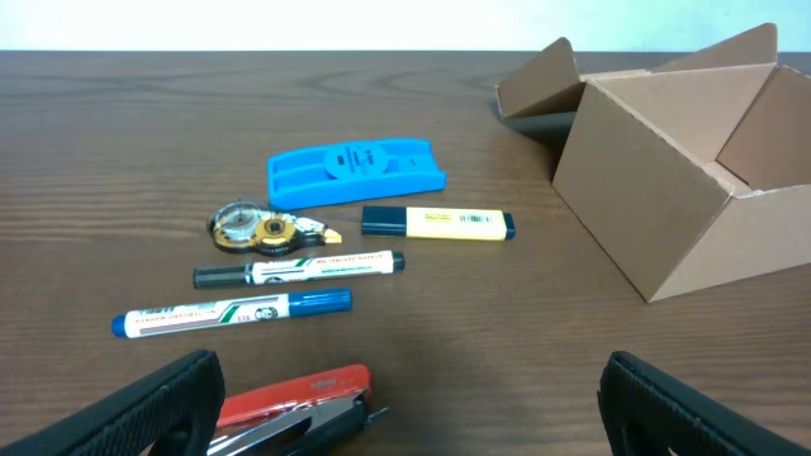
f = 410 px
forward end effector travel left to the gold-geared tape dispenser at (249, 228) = 20cm
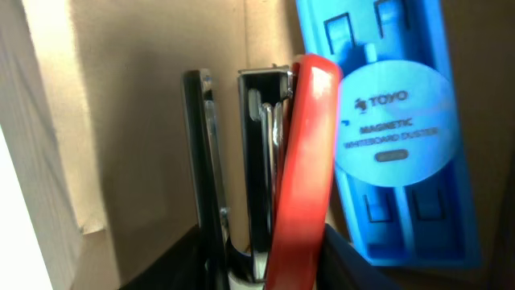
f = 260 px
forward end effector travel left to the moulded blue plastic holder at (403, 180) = 2cm
